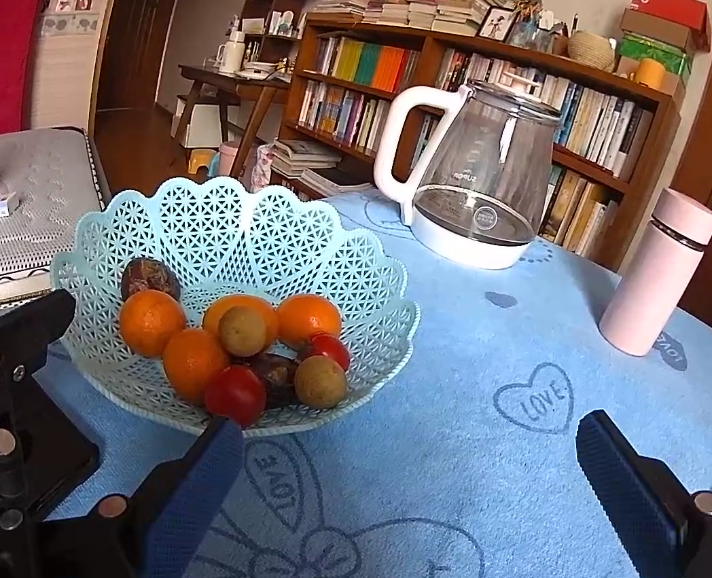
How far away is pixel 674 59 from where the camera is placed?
2.403 ft

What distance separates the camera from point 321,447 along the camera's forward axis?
0.205 meters

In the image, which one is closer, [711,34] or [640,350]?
[640,350]

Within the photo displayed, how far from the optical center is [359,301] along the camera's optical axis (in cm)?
28.0

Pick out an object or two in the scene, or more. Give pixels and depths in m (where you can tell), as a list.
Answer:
- pink flask (659, 271): 0.305 m
- pale green lattice basket (224, 230): 0.305 m
- dark passion fruit (149, 279): 0.233 m
- glass kettle (472, 189)

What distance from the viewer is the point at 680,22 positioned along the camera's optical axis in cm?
67.7

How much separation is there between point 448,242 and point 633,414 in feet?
0.811

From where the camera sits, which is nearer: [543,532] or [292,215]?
[543,532]

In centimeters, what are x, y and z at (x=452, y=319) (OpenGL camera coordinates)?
(7.7, -2.4, -32.7)

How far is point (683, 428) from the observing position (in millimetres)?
254

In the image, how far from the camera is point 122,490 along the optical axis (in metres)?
0.149

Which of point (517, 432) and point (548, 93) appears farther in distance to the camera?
point (548, 93)

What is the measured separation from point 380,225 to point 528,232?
16.2 centimetres

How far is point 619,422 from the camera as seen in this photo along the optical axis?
0.255m

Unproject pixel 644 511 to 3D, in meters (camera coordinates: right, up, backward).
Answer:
(0.059, -0.047, -0.063)

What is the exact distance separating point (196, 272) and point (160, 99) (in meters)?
5.614

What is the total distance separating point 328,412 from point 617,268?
1207 millimetres

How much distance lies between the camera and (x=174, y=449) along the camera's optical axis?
0.583ft
